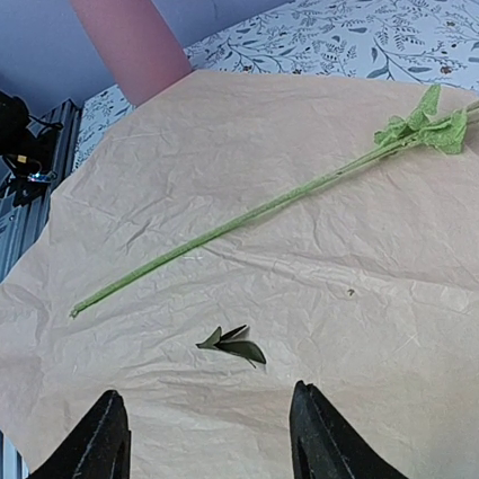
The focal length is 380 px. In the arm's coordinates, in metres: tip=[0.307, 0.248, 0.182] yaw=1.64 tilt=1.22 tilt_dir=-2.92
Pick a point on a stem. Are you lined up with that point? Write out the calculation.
Stem: at (381, 152)
Where the gripper would land if it went straight down: (311, 453)
Gap right in the picture ≈ 0.113 m
Gap up in the picture ≈ 0.236 m
Picture right, in the arm's axes = (cos(yaw), sin(yaw)) = (cos(1.64), sin(1.64)) = (-0.069, 0.998)
Picture up, in the arm's axes = (-sin(yaw), cos(yaw)) = (-0.998, -0.069)
Move = gap right × picture right + gap up × picture up = 0.113 × (-0.069, 0.998) + 0.236 × (-0.998, -0.069) = (-0.243, 0.096) m
Target = tip + move = (0.307, 0.248) + (-0.243, 0.096) = (0.064, 0.344) m
Distance to move = √((-0.243)² + 0.096²) = 0.261 m
Lined up (within 0.02 m)? 0.261 ≥ 0.02, so no
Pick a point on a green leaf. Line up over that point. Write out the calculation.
Green leaf: at (446, 135)
Where the gripper would land if it went straight down: (311, 453)
Gap right in the picture ≈ 0.175 m
Gap up in the picture ≈ 0.221 m
Picture right, in the arm's axes = (cos(yaw), sin(yaw)) = (cos(1.64), sin(1.64)) = (-0.069, 0.998)
Picture up, in the arm's axes = (-sin(yaw), cos(yaw)) = (-0.998, -0.069)
Move = gap right × picture right + gap up × picture up = 0.175 × (-0.069, 0.998) + 0.221 × (-0.998, -0.069) = (-0.233, 0.159) m
Target = tip + move = (0.307, 0.248) + (-0.233, 0.159) = (0.074, 0.407) m
Distance to move = √((-0.233)² + 0.159²) = 0.282 m
Lined up already (within 0.02 m)? 0.282 ≥ 0.02, so no
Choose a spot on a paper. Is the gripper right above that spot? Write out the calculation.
Paper: at (401, 291)
Where the gripper would land if it went straight down: (311, 453)
Gap right in the picture ≈ 0.084 m
Gap up in the picture ≈ 0.101 m
Picture right, in the arm's axes = (cos(yaw), sin(yaw)) = (cos(1.64), sin(1.64)) = (-0.069, 0.998)
Picture up, in the arm's axes = (-sin(yaw), cos(yaw)) = (-0.998, -0.069)
Move = gap right × picture right + gap up × picture up = 0.084 × (-0.069, 0.998) + 0.101 × (-0.998, -0.069) = (-0.107, 0.077) m
Target = tip + move = (0.307, 0.248) + (-0.107, 0.077) = (0.200, 0.325) m
Distance to move = √((-0.107)² + 0.077²) = 0.132 m
Lined up (within 0.02 m)? 0.132 ≥ 0.02, so no
